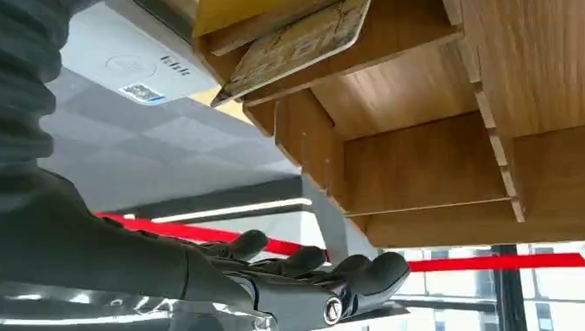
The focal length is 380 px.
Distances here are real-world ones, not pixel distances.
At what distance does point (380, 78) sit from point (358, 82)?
13 mm

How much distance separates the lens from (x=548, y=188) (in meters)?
0.196

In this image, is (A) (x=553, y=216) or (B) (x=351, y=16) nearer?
(B) (x=351, y=16)

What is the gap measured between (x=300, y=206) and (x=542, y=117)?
3.153 metres

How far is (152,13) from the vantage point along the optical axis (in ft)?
0.705

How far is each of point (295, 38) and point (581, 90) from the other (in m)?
0.152

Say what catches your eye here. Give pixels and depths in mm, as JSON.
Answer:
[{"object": "gold-patterned card", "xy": [303, 41], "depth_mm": 118}]

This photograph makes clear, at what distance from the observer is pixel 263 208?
140.21 inches

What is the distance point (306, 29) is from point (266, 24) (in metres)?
0.025

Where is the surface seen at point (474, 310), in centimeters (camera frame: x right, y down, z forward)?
(154.7, 123.4, 310.4)

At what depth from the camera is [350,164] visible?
9.75 inches

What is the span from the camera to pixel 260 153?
2836 mm

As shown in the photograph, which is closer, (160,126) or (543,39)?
(543,39)

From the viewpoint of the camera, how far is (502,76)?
0.184 m

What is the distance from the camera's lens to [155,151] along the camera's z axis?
2.858 m

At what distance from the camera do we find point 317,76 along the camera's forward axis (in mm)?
157

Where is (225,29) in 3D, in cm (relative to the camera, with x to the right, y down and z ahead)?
(-2.8, -5.7, 15.9)
